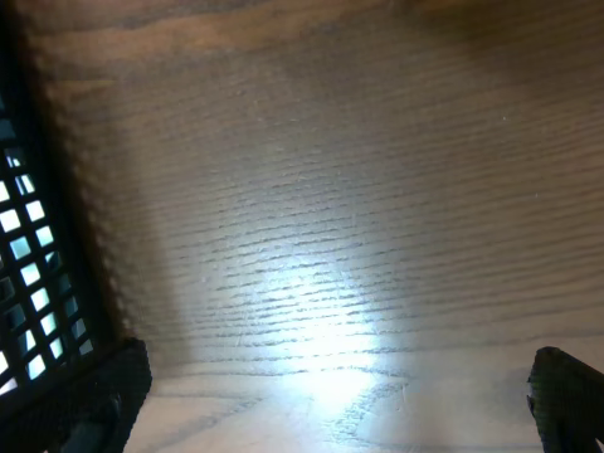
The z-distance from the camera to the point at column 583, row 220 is 178 millimetres.
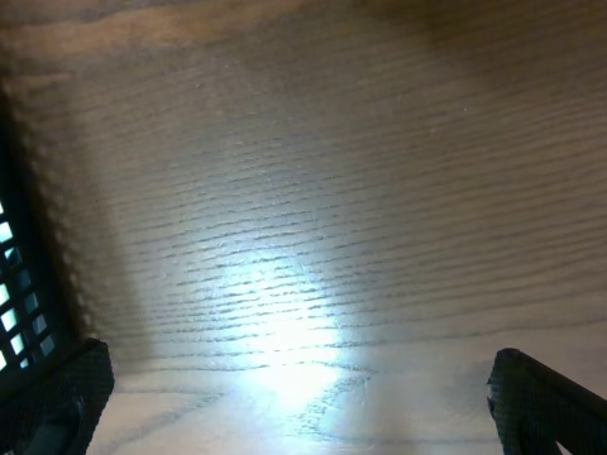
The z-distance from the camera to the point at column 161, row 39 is 176 millimetres.
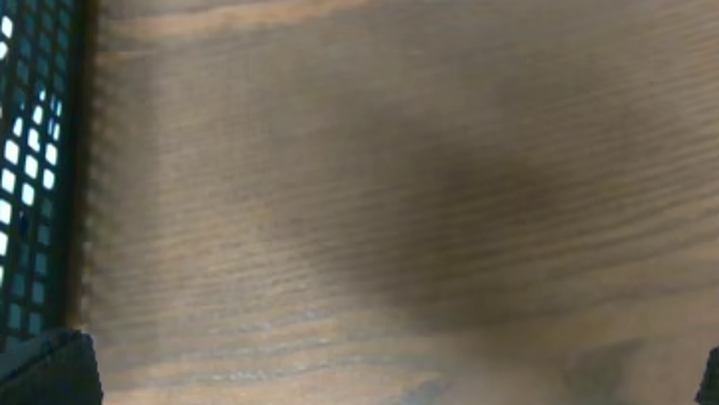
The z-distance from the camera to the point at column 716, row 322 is 255 millimetres.
